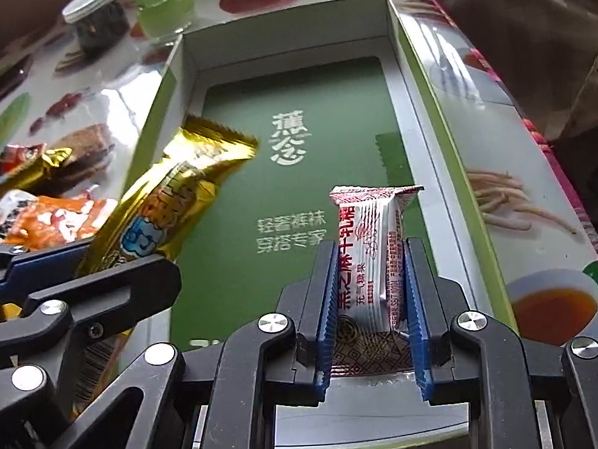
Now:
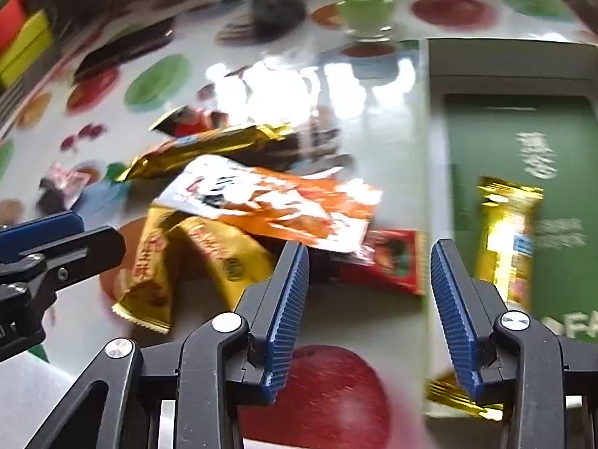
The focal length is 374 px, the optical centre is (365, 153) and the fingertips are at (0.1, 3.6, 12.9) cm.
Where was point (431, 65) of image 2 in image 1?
[186, 58]
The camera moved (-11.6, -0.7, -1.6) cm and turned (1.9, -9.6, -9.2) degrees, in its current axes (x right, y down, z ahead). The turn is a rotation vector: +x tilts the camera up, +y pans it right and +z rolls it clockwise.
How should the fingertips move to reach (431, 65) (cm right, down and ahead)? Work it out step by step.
In image 1: (186, 58)
Lens distortion: too large to triangulate
Depth ≈ 27.8 cm
Right of the camera ≈ 5.0 cm
Down from the camera ≈ -6.7 cm
Offset = (right, down, depth) - fingertips = (5.0, -6.7, 27.8) - (0.1, 3.6, 12.9) = (4.9, -10.3, 14.9) cm
Would closing now pinch that exact spot? no
